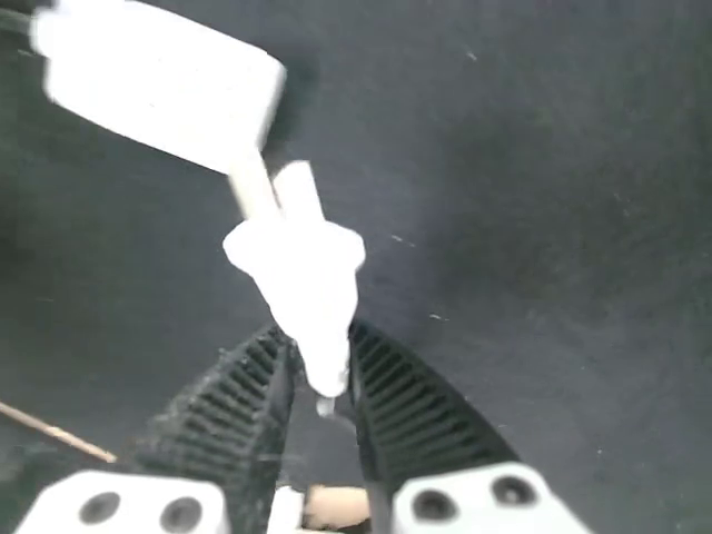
Estimate the camera's range to pixel (70, 412). (in centimeters) A rough figure will do. Leave out the unit. Answer: 20
From pixel (549, 356), how far is the socket block located at (157, 78) (centimeters)? A rough figure will do. Leave out the unit. Answer: 15
How far from the camera would you say the socket block located at (157, 78) is (centimeters)? A rough figure will do. Leave out the unit. Answer: 12
Tell me the distance from the viewpoint to pixel (555, 33). (in centimeters) A rough figure will do. Leave out the unit. Answer: 12
Work out how far pixel (384, 88) is from the camera's viewpoint. (in centimeters) A rough figure will do. Leave out the unit. Answer: 13
